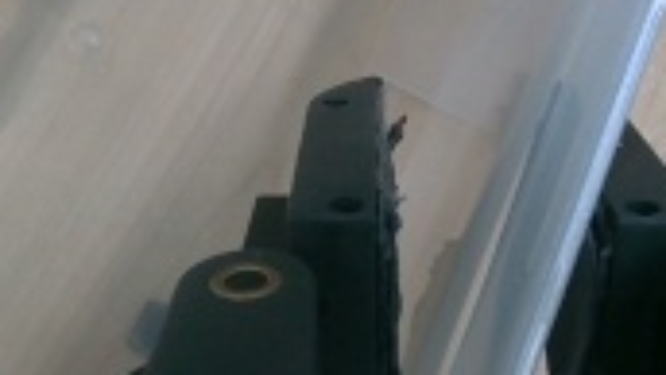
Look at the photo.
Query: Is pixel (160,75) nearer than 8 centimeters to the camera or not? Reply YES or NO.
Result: NO.
